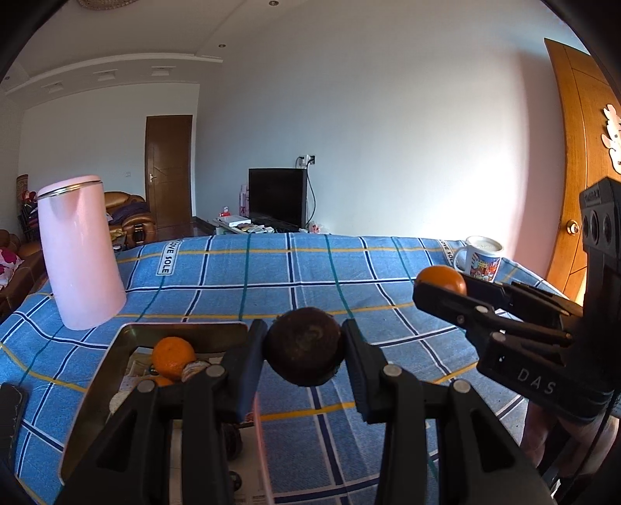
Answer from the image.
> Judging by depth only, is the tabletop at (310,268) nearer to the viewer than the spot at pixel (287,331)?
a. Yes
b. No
b
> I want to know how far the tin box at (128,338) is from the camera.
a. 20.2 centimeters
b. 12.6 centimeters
a
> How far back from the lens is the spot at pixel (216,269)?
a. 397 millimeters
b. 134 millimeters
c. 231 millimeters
a
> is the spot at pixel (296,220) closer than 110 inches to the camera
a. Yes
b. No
a
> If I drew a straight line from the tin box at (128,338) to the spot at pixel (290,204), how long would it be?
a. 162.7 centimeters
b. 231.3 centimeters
a
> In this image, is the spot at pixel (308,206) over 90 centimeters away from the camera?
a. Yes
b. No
a
